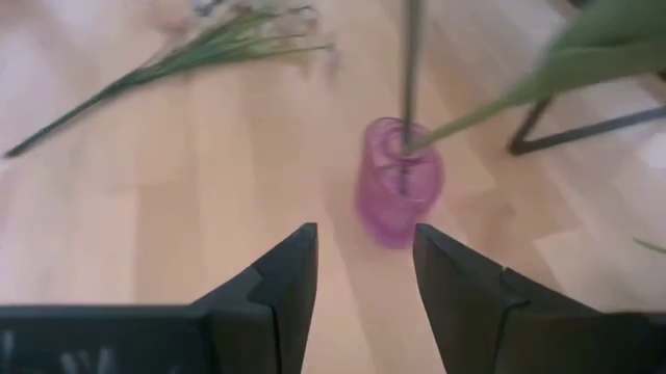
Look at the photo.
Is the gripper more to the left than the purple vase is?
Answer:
yes
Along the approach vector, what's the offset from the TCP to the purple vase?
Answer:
8.9 cm
